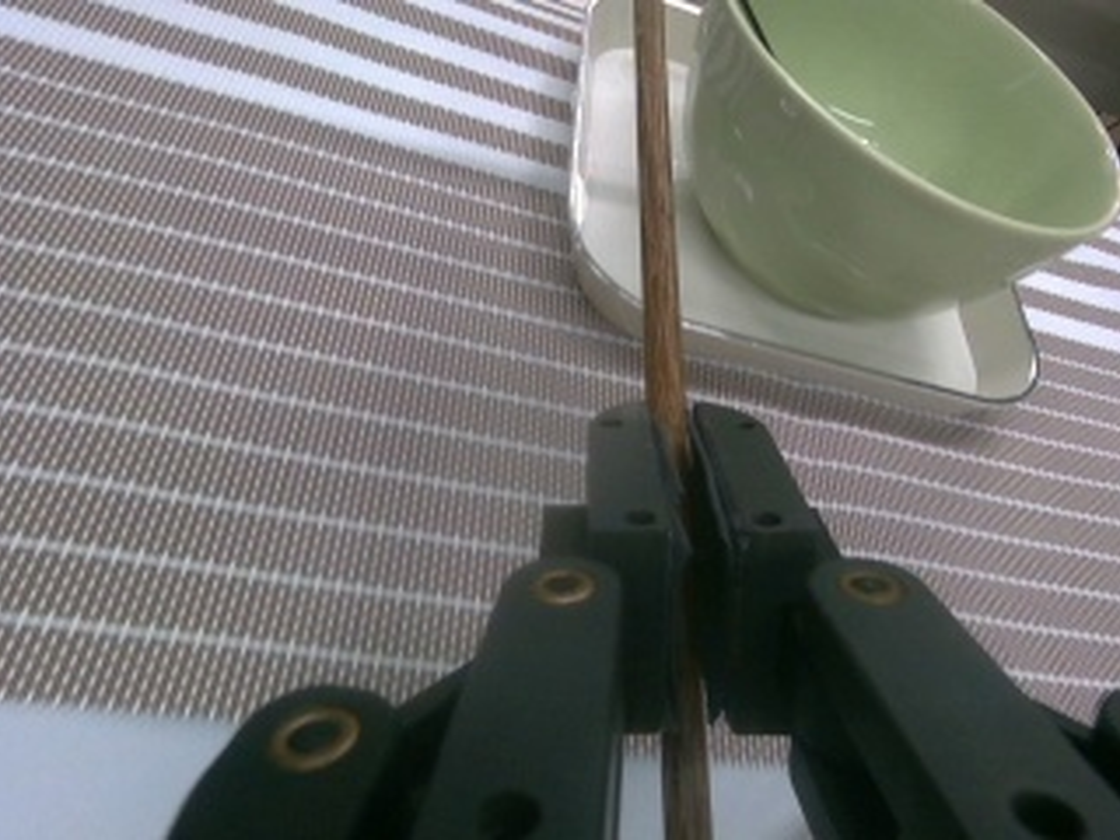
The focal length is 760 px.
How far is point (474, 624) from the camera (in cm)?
15.0
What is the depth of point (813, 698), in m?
0.072
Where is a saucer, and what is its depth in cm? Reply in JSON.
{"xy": [946, 358], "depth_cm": 23.9}
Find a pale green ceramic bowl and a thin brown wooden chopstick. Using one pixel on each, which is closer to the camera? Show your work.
Pale green ceramic bowl: at (915, 222), depth ≈ 16.9 cm
Thin brown wooden chopstick: at (684, 743), depth ≈ 8.4 cm
Compare the depths: 8.4 < 16.9
Closer to the camera: thin brown wooden chopstick
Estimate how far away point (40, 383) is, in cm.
14.6
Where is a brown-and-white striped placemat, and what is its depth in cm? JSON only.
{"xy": [246, 362], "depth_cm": 16.4}
